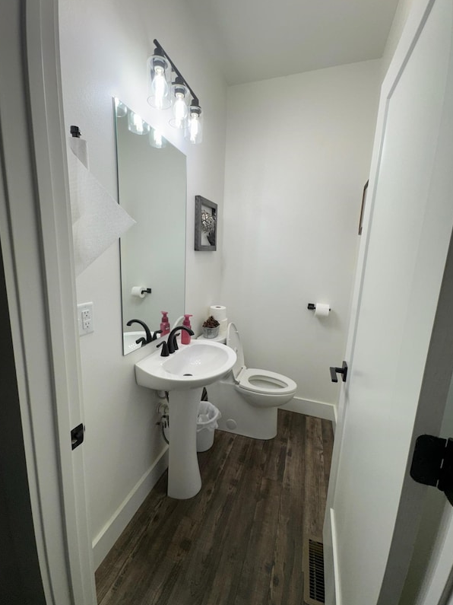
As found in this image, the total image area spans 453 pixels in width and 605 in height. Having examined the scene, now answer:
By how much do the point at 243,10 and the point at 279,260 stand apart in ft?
5.28

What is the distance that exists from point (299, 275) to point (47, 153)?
6.67 feet

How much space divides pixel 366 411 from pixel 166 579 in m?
1.19

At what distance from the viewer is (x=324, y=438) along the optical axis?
2.13 meters

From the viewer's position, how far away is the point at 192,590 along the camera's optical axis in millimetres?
1102

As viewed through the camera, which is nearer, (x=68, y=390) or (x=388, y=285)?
(x=68, y=390)

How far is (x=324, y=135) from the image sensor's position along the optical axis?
2.03m

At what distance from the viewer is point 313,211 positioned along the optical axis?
7.07 ft

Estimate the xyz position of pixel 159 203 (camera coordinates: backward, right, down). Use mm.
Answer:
(-1494, -396, -584)

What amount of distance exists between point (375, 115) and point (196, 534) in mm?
2885

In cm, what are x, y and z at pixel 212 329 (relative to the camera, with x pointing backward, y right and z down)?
(-207, -12, 22)

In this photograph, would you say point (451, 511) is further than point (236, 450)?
No

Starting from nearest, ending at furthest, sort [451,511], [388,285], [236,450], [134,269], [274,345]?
1. [451,511]
2. [388,285]
3. [134,269]
4. [236,450]
5. [274,345]

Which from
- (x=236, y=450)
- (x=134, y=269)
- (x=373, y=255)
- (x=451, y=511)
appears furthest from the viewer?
(x=236, y=450)

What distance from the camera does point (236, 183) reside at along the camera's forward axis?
2.32 metres

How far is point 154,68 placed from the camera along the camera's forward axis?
114 centimetres

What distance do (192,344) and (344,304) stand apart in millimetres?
1337

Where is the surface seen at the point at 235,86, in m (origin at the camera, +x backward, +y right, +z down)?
(-2.18, 0.07, -1.85)

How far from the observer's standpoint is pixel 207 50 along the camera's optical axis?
1.79 m

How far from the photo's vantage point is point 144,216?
1358mm

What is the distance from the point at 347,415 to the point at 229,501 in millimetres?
955

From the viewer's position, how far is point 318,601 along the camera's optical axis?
110 cm
